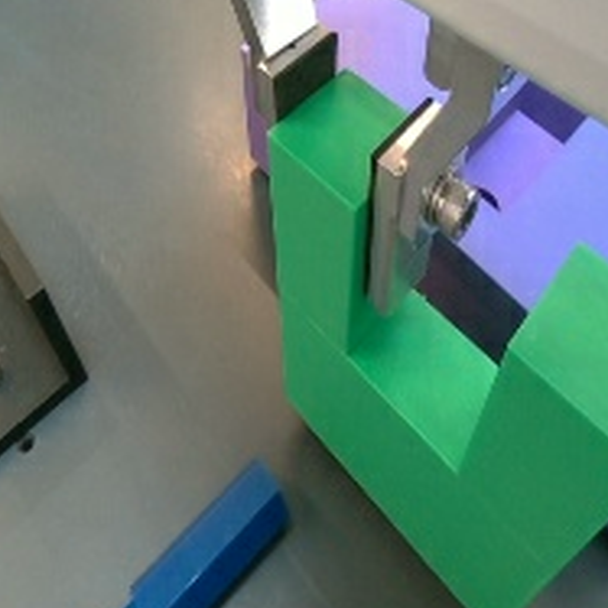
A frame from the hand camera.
true distance the spot at pixel (388, 290) to the spot at pixel (206, 495):
106 millimeters.
true distance the spot at pixel (271, 564) to the spot at pixel (53, 183):
194 millimeters.
true distance the spot at pixel (564, 326) to the spot at pixel (69, 521):
181 millimeters.
camera-nearest of the spot at pixel (53, 183) and the spot at pixel (564, 326):
The spot at pixel (564, 326).
